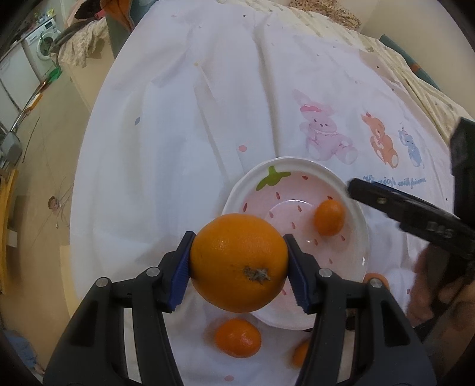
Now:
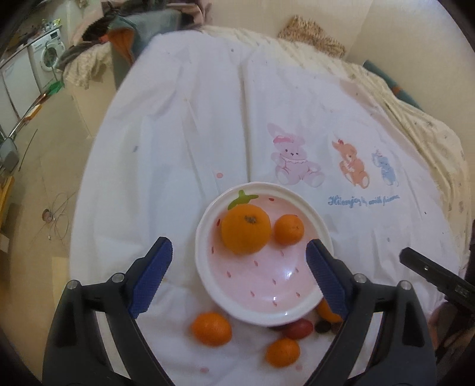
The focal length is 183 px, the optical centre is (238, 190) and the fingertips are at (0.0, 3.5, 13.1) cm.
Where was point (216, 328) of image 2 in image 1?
[243, 338]
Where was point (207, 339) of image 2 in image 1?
[232, 349]
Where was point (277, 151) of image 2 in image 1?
[305, 121]
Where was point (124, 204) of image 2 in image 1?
[126, 188]
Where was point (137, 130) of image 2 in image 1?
[140, 99]
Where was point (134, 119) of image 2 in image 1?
[136, 88]
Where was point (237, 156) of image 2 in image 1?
[261, 125]
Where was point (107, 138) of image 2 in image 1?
[105, 112]
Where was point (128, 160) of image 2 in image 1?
[130, 135]
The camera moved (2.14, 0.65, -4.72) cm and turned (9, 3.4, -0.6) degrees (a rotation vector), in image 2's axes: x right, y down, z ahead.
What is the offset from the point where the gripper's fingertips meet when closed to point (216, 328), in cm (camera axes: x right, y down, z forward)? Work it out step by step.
In image 1: (243, 338)
Lens distortion: too large to triangulate
Estimated depth ≈ 14.7 cm
Right of the camera ≈ -2.3 cm
Down from the camera ≈ 14.1 cm
From the fingertips = (right, down, depth) − fingertips = (-2.3, 14.1, 14.7) − (0.0, 3.5, 13.1) = (-2.3, 10.6, 1.6) cm
Would closing now pinch that exact spot? no
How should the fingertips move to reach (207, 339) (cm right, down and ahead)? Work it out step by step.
In image 1: (232, 349)
Lens distortion: too large to triangulate
Estimated depth ≈ 13.9 cm
Right of the camera ≈ -3.2 cm
Down from the camera ≈ 15.2 cm
From the fingertips = (right, down, depth) − fingertips = (-3.2, 15.2, 13.9) − (0.0, 3.5, 13.1) = (-3.2, 11.7, 0.8) cm
Would closing now pinch that exact spot? no
